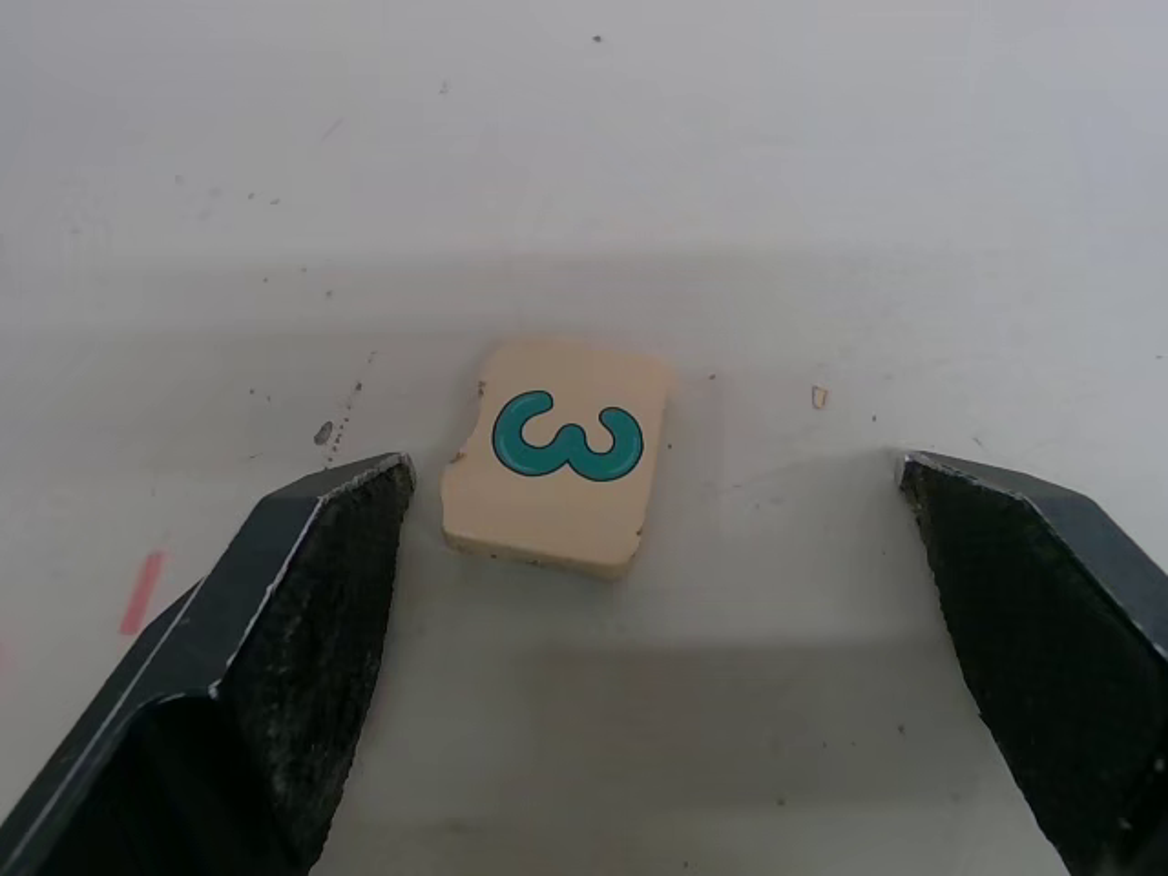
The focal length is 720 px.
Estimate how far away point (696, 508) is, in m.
0.10
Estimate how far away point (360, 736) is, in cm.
8.4
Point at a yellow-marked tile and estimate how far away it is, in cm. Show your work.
Position in the image: (550, 482)
Opposite edges: (469, 436), (652, 472)
Size in pixels = sqrt((652 - 469)**2 + (472 - 436)**2) = 187 px
Real size ~ 2.6 cm
Distance = focal length * real size / size in pixels = 720 * 2.6 / 187 = 10.0 cm
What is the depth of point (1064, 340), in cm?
11.7
